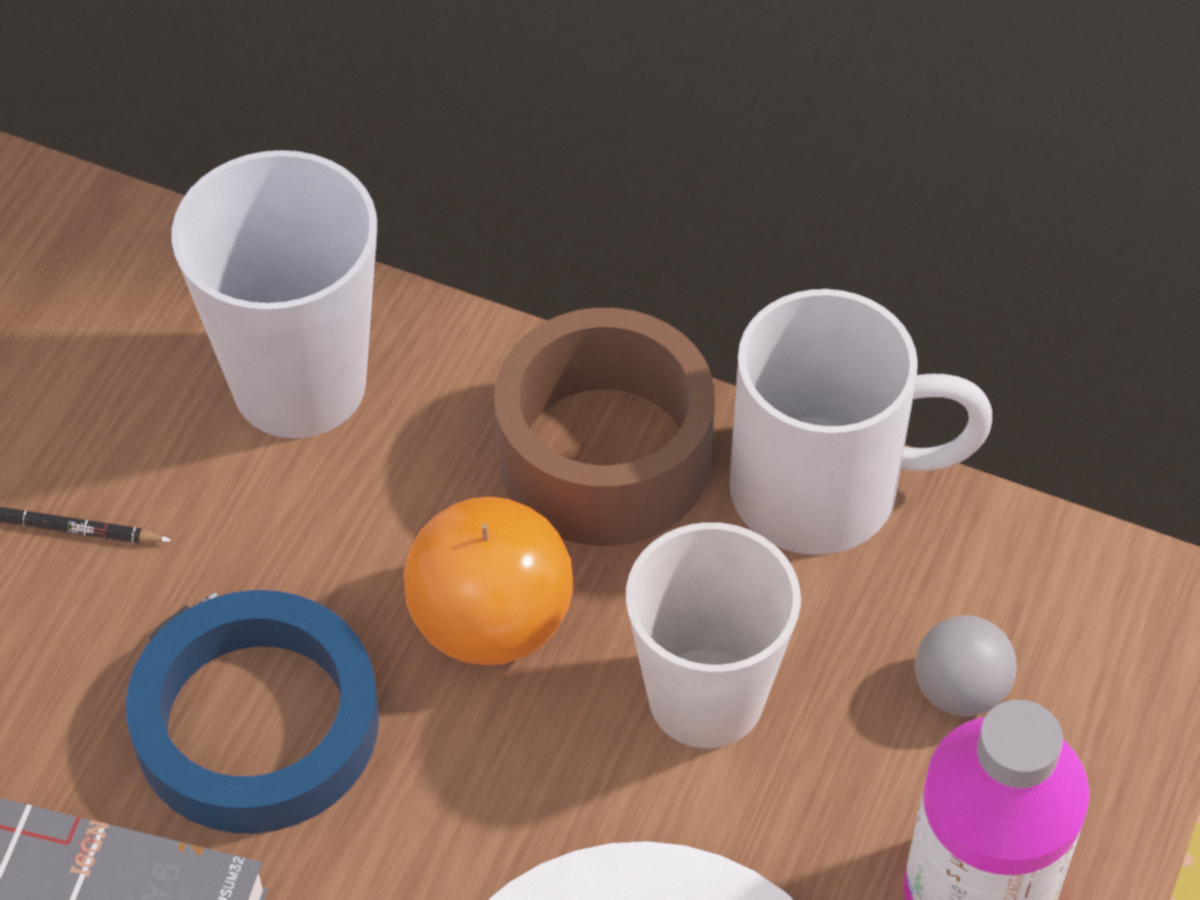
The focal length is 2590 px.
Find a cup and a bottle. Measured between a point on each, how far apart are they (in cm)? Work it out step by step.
Cup: at (278, 256), depth: about 118.9 cm
Bottle: at (998, 810), depth: about 96.7 cm
Offset across the image: about 37.1 cm
Depth offset = 118.9 - 96.7 = 22.2 cm
Straight-line distance = sqrt(offset across the image^2 + depth offset^2) = sqrt(37.1^2 + 22.2^2) = 43.2 cm
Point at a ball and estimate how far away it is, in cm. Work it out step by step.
Pixel: (965, 665)
Edge pixels: (915, 666), (1016, 666)
Apparent span = 1016 - 915 = 101 px
Actual span: about 4.2 cm
Depth = focal length * actual span / apparent span = 2590 * 4.2 / 101 = 107.7 cm
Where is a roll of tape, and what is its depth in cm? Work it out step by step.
Pixel: (605, 365)
Edge pixels: (605, 308), (605, 545)
Apparent span = 545 - 308 = 237 px
Actual span: about 10.8 cm
Depth = focal length * actual span / apparent span = 2590 * 10.8 / 237 = 118.0 cm
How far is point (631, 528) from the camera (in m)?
1.154
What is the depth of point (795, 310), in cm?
113.0
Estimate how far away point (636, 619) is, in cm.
104.4
